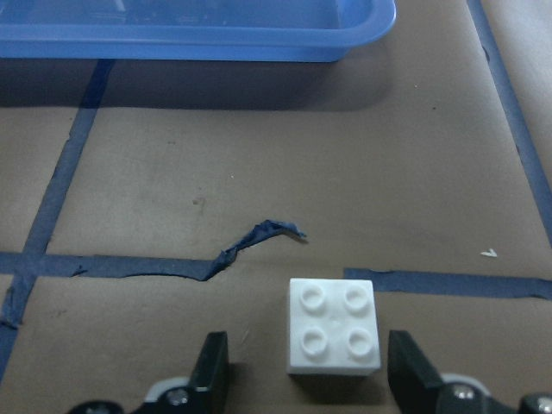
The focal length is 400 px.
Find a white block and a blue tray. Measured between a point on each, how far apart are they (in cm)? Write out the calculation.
White block: pixel (332, 312), depth ≈ 14.8 cm
Blue tray: pixel (290, 30), depth ≈ 20.8 cm
Difference across the image ≈ 13.1 cm
Depth difference = 20.8 − 14.8 = 6.0 cm
Straight-line distance = √(difference across the image² + depth difference²) = √(13.1² + 6.0²) = 14.4 cm
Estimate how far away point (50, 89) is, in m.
0.225
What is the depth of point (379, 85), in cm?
23.8
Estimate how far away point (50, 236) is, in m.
0.181
